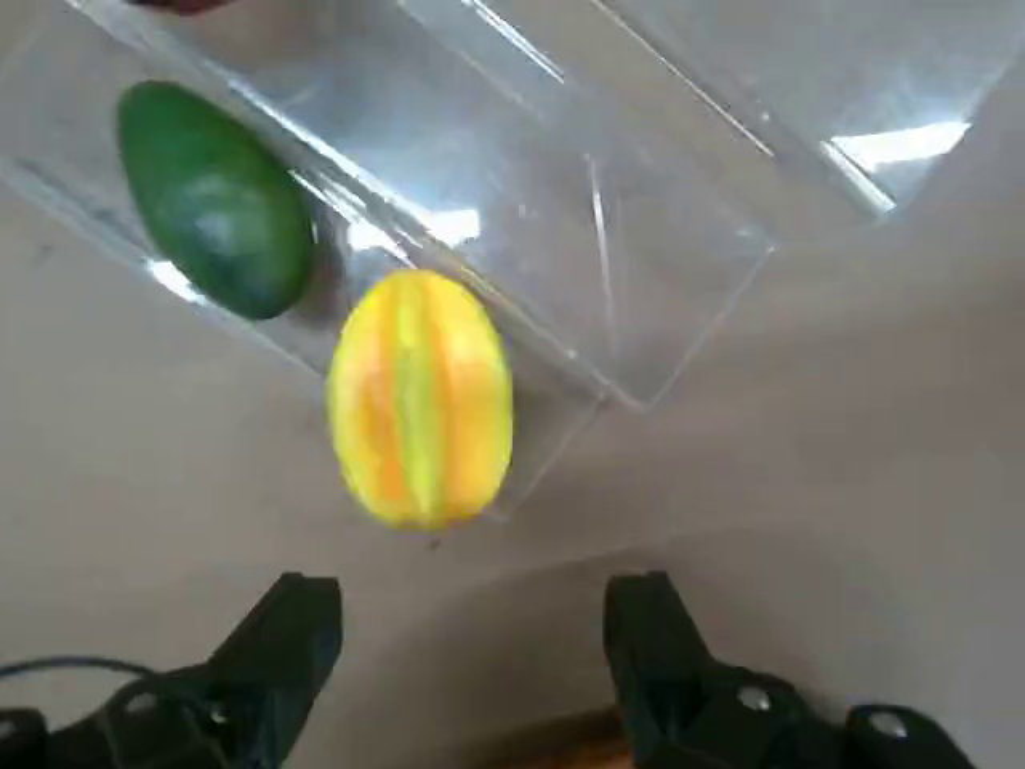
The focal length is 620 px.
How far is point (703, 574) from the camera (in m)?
0.347
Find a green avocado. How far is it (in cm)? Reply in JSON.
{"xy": [218, 201], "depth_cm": 21.4}
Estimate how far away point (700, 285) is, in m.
0.323
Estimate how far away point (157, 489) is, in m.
0.310
